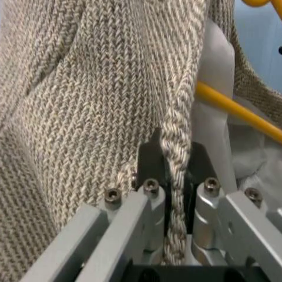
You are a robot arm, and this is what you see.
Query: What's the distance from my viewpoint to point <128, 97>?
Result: Its depth is about 143 millimeters.
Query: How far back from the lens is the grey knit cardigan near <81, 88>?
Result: Roughly 148 millimeters.
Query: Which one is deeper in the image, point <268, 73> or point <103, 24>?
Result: Point <268, 73>, it's more distant.
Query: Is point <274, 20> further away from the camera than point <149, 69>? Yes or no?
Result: yes
